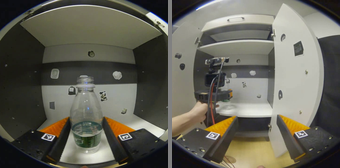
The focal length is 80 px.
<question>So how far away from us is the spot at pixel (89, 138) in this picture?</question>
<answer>around 9.7 centimeters</answer>
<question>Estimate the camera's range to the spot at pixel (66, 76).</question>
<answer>around 31.3 centimeters</answer>
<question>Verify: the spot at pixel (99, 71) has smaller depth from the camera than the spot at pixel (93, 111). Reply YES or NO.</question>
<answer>NO</answer>
